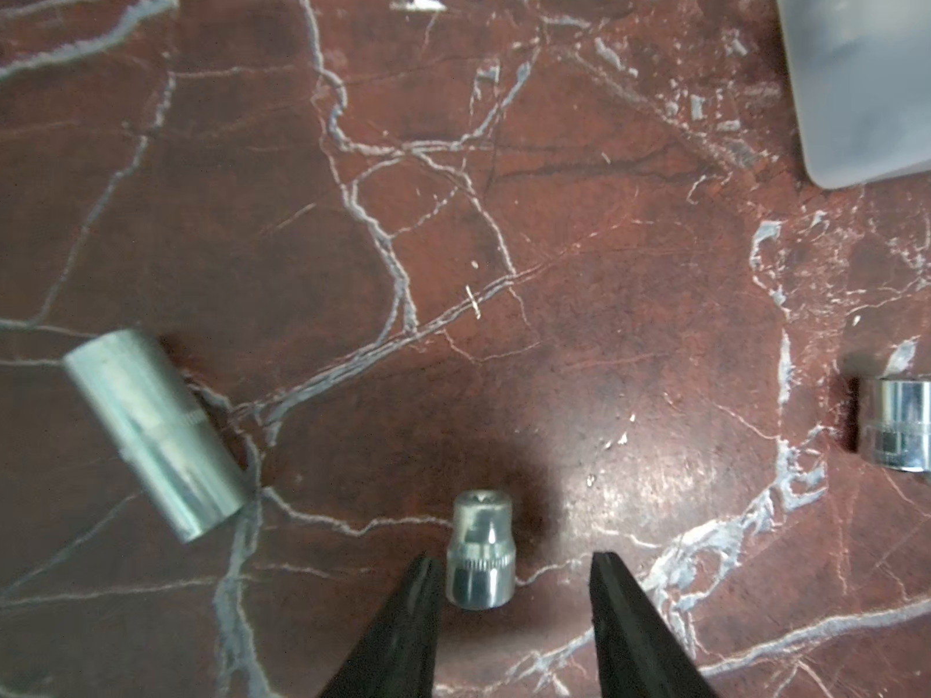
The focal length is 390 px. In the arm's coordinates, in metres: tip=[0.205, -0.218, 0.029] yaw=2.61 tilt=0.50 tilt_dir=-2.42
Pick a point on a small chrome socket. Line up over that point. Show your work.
Small chrome socket: at (479, 550)
Going straight down, the gripper lands at: (511, 558)
Error right in the picture ≈ -0.008 m
Error up in the picture ≈ 0.002 m
Picture right, in the arm's axes = (cos(yaw), sin(yaw)) = (cos(2.61), sin(2.61)) = (-0.862, 0.507)
Picture up, in the arm's axes = (-sin(yaw), cos(yaw)) = (-0.507, -0.862)
Move = error right · picture right + error up · picture up = -0.008 · (-0.862, 0.507) + 0.002 · (-0.507, -0.862) = (0.006, -0.006) m
Target = tip + move = (0.205, -0.218) + (0.006, -0.006) = (0.211, -0.224) m
Length of the move = √(0.006² + (-0.006)²) = 0.008 m
Lined up already (within 0.02 m)? 0.008 < 0.02, so yes
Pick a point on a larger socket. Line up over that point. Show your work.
Larger socket: at (153, 432)
Going straight down, the gripper lands at: (511, 558)
Error right in the picture ≈ -0.083 m
Error up in the picture ≈ 0.032 m
Picture right, in the arm's axes = (cos(yaw), sin(yaw)) = (cos(2.61), sin(2.61)) = (-0.862, 0.507)
Picture up, in the arm's axes = (-sin(yaw), cos(yaw)) = (-0.507, -0.862)
Move = error right · picture right + error up · picture up = -0.083 · (-0.862, 0.507) + 0.032 · (-0.507, -0.862) = (0.055, -0.070) m
Target = tip + move = (0.205, -0.218) + (0.055, -0.070) = (0.260, -0.288) m
Length of the move = √(0.055² + (-0.070)²) = 0.089 m
Lined up already (within 0.02 m)? 0.089 ≥ 0.02, so no
